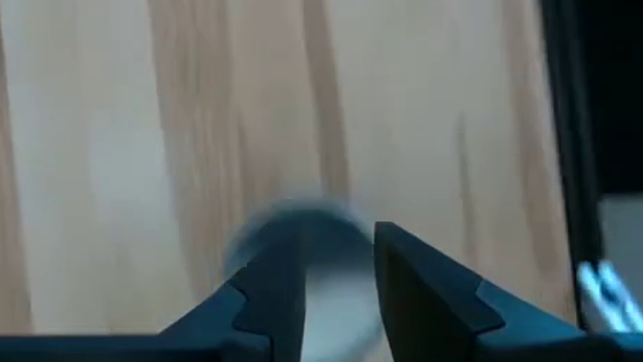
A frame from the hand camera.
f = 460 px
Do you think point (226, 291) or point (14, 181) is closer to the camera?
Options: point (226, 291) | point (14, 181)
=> point (226, 291)
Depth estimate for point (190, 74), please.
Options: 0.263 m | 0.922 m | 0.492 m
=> 0.263 m
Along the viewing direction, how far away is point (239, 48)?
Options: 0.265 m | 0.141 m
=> 0.265 m
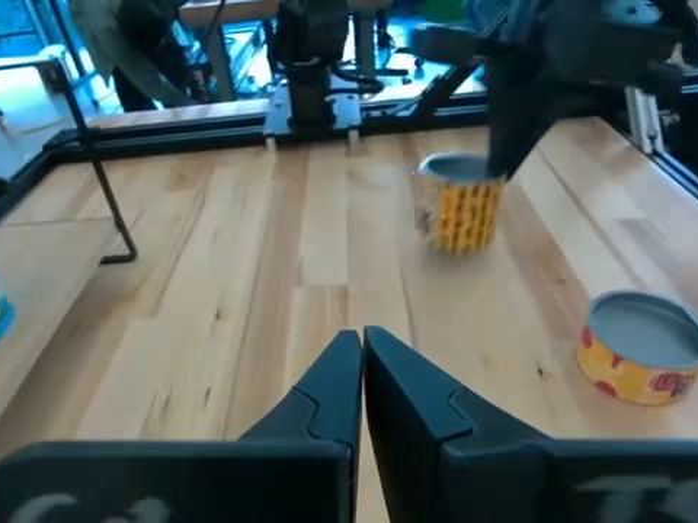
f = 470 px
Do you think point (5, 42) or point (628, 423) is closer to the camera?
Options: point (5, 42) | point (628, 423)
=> point (628, 423)
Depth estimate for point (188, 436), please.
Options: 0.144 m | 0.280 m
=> 0.280 m
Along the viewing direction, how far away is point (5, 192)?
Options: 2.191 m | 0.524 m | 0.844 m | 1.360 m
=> 0.524 m
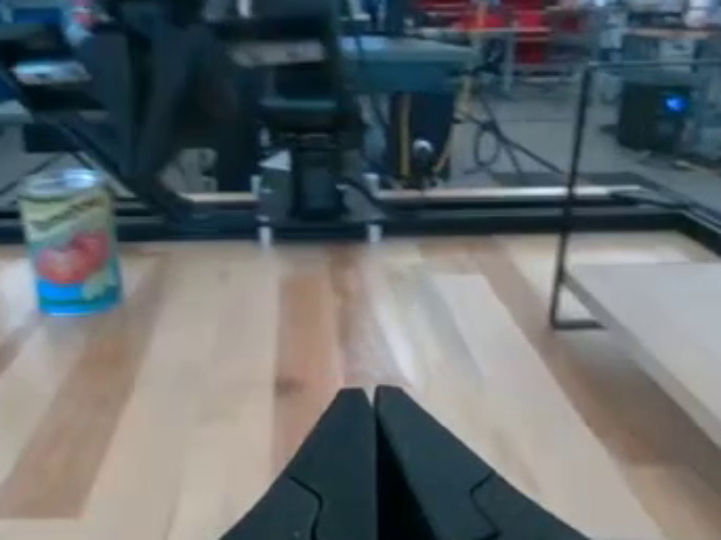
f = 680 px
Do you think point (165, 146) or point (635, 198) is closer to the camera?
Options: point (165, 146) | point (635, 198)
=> point (165, 146)
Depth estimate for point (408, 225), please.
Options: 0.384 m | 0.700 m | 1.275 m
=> 0.700 m
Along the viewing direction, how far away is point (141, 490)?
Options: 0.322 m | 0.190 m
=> 0.322 m
